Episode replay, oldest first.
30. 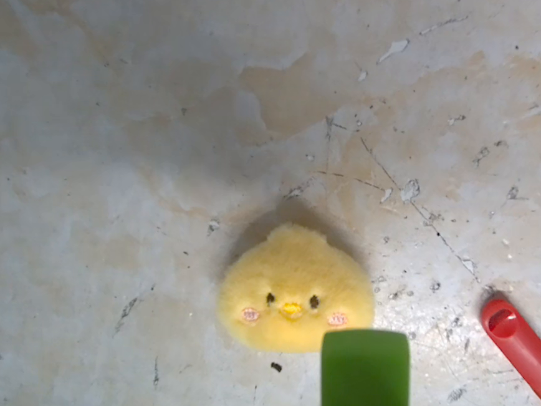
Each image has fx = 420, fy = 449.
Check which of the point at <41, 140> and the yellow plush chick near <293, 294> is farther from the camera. the point at <41, 140>
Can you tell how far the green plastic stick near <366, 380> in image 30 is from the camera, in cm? approximately 7.8 centimeters
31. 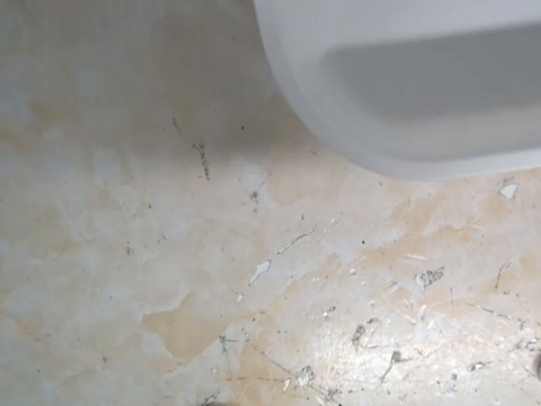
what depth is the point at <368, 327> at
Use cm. approximately 19.8 centimeters
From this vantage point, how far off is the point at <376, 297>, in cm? approximately 19.4 centimeters
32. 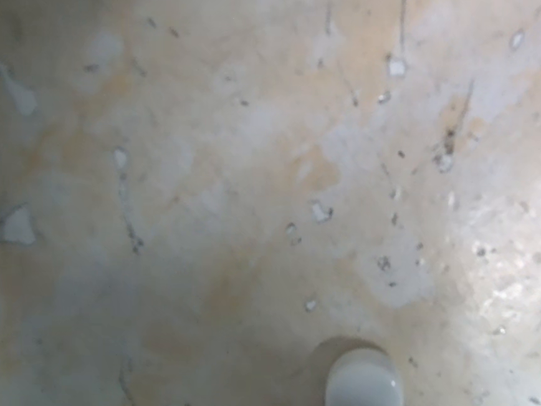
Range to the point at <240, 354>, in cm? approximately 8.9 centimeters
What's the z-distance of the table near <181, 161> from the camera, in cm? approximately 8.2 centimeters
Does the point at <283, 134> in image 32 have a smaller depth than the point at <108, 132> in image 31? yes
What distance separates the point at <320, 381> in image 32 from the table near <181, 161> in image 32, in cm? approximately 4.9 centimeters
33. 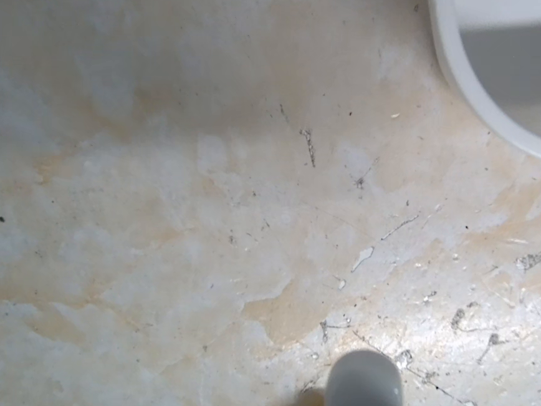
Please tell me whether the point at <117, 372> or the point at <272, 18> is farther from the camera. the point at <117, 372>
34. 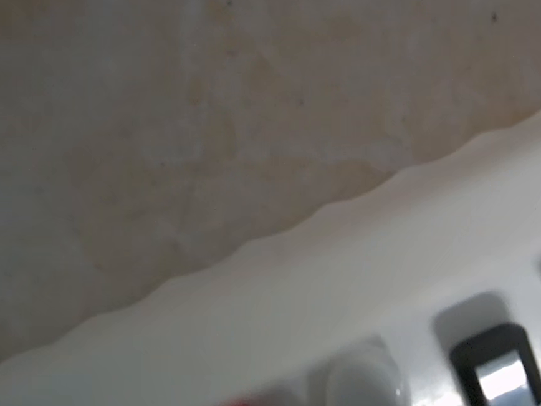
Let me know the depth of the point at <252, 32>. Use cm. approximately 8.5 centimeters
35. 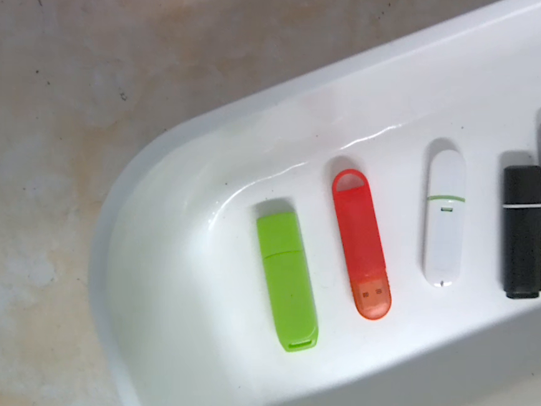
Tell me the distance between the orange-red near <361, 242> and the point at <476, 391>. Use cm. approximately 8.9 centimeters
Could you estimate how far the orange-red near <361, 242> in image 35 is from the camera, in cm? approximately 18.3 centimeters
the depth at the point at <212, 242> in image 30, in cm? approximately 19.5 centimeters
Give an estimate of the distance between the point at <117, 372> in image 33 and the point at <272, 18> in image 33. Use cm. approximately 17.7 centimeters
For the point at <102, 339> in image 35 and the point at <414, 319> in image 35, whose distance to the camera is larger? the point at <414, 319> in image 35
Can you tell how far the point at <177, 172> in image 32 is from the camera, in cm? approximately 8.2 centimeters
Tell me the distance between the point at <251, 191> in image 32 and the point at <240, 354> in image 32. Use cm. approximately 3.2 centimeters
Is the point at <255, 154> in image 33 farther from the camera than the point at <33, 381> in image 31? no
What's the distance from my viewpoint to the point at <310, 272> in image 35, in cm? approximately 19.4 centimeters
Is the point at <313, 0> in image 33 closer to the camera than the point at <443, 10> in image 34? no
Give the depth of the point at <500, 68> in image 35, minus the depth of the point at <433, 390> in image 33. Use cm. -2.8 centimeters
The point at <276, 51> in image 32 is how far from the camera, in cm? approximately 7.3 centimeters
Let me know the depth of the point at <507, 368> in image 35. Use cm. approximately 17.7 centimeters
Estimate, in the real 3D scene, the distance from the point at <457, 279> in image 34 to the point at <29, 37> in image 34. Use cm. approximately 9.2 centimeters
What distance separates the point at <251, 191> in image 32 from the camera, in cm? approximately 8.0 centimeters
